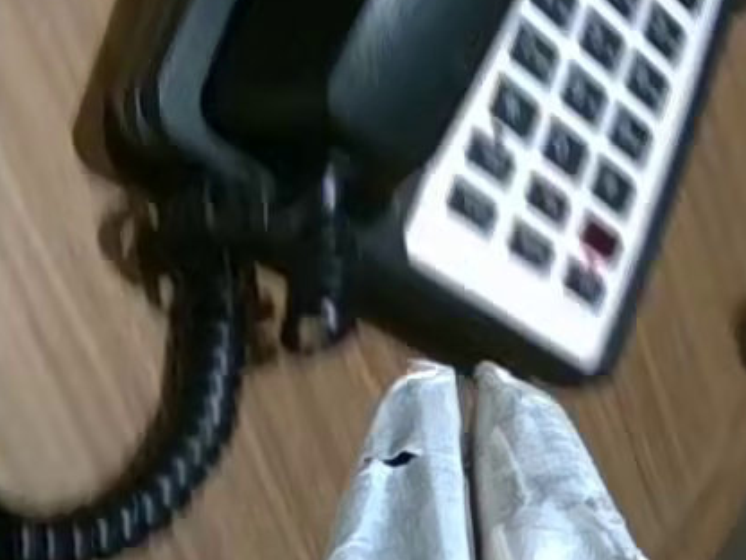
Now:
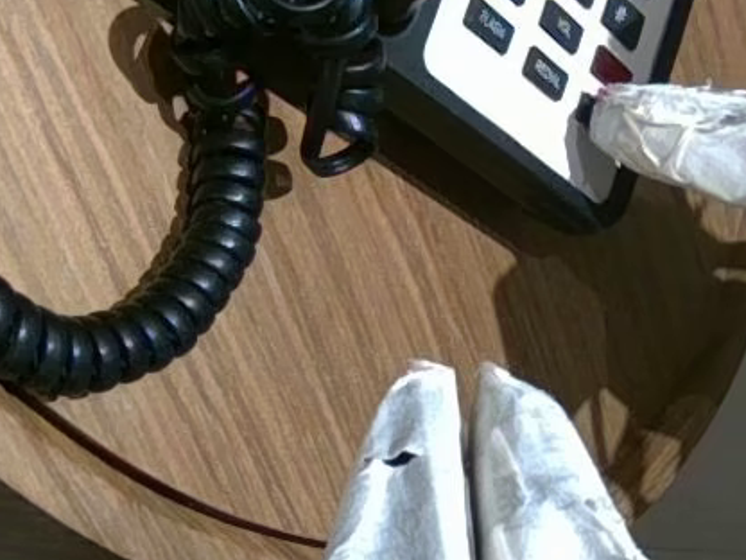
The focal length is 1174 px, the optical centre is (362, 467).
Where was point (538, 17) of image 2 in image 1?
[524, 191]
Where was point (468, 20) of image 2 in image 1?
[452, 200]
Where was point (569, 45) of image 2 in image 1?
[556, 215]
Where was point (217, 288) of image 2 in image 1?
[196, 463]
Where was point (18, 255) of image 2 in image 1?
[3, 451]
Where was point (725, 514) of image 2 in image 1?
out of view
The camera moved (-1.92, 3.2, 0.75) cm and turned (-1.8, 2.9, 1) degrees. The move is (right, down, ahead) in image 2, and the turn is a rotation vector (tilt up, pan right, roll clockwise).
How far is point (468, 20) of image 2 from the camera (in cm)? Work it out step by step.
Match in image 1: (452, 200)
Lens distortion: small
Without the rotation = (452, 200) rotated by (1.8, -2.9, -1) degrees = (388, 161)
Parallax in y = 161 − 20 = 141 px
Pixels from centre = 161 − 467 = -306 px
Depth = (focal length × move down − pixels from centre × move ahead) ÷ parallax = (1174 × 3.2 − (-306) × 0.75) ÷ 141 = (3756.8 − (-229.5)) ÷ 141 = 3986.3 ÷ 141 = 28.3 cm
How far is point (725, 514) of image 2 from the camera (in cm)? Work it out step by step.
Match in image 1: out of view, so can't triangulate
Depth ≈ 115.7 cm
